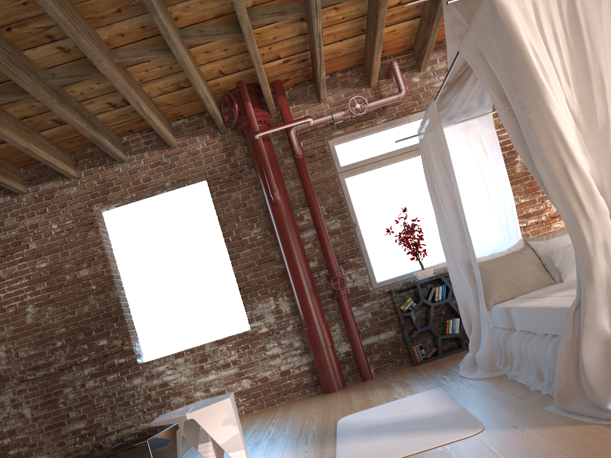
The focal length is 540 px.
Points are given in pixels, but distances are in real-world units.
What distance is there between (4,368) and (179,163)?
9.70 ft

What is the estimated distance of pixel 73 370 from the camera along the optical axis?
6.01m

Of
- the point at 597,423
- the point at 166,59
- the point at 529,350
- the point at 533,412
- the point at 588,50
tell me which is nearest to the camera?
the point at 597,423

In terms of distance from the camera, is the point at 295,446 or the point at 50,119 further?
the point at 50,119

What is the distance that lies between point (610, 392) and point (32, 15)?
4407 mm

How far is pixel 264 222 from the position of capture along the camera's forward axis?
242 inches

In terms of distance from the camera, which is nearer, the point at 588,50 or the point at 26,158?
the point at 588,50

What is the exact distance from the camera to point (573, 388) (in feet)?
8.49

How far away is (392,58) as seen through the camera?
6.32 m

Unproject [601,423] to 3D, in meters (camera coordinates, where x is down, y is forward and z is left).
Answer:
(0.86, 2.29, -1.32)

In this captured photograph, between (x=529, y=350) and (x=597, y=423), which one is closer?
(x=597, y=423)

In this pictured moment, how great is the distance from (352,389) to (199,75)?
3.36 m

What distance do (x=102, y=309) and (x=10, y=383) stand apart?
1283mm

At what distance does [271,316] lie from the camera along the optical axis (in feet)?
19.6

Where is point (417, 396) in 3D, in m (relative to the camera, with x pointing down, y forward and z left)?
(1.28, 4.04, -0.86)

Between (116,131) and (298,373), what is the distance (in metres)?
3.32

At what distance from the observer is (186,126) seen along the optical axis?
633cm

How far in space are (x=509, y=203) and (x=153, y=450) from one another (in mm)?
3538

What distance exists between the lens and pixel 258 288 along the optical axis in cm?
603

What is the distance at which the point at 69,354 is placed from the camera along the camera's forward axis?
6042 millimetres

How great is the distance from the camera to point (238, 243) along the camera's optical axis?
20.1 feet

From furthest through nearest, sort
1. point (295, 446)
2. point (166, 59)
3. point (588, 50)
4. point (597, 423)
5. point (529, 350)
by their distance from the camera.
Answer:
1. point (166, 59)
2. point (295, 446)
3. point (529, 350)
4. point (588, 50)
5. point (597, 423)

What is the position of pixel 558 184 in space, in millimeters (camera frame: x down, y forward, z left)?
(-214, 2579, -1215)
